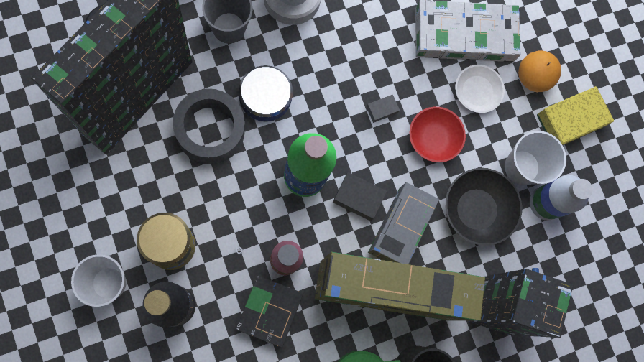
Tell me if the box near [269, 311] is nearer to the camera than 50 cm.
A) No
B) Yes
A) No

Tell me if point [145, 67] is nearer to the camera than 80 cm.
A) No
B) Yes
A) No

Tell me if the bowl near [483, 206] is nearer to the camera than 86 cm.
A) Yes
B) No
B) No

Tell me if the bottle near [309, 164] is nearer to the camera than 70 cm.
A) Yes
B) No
B) No

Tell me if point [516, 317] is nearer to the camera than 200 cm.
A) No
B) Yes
B) Yes

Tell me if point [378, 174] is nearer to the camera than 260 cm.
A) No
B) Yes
B) Yes

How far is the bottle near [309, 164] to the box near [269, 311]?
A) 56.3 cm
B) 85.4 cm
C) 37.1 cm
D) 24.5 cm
D) 24.5 cm

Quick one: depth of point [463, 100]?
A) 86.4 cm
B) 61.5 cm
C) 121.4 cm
C) 121.4 cm

